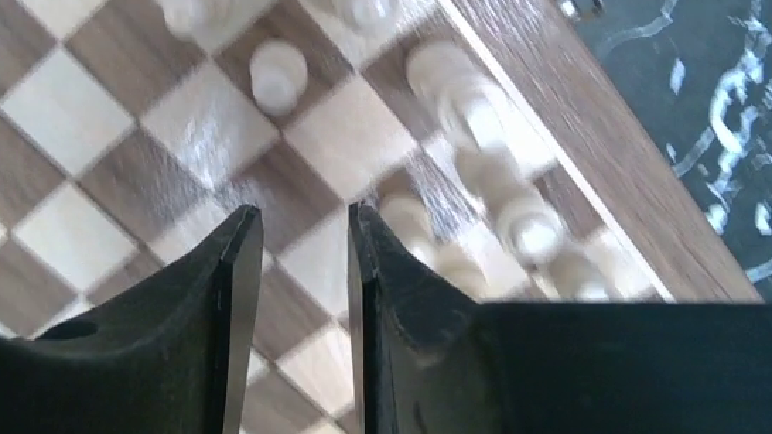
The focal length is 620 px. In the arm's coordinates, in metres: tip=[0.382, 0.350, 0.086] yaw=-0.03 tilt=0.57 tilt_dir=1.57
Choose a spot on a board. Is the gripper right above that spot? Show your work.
Board: pixel (17, 143)
Spot straight below the gripper: (307, 164)
Gap right in the image ≈ -0.087 m
Gap up in the image ≈ 0.007 m
Image right, in the arm's axes = (cos(yaw), sin(yaw)) = (cos(-0.03), sin(-0.03)) = (1.000, -0.030)
Image up, in the arm's axes = (-sin(yaw), cos(yaw)) = (0.030, 1.000)
Move = gap right × image right + gap up × image up = -0.087 × (1.000, -0.030) + 0.007 × (0.030, 1.000) = (-0.087, 0.010) m
Goal = tip + move = (0.382, 0.350) + (-0.087, 0.010) = (0.295, 0.360) m
Length of the move = √((-0.087)² + 0.010²) = 0.088 m
Lined up (within 0.02 m)? 0.088 ≥ 0.02, so no
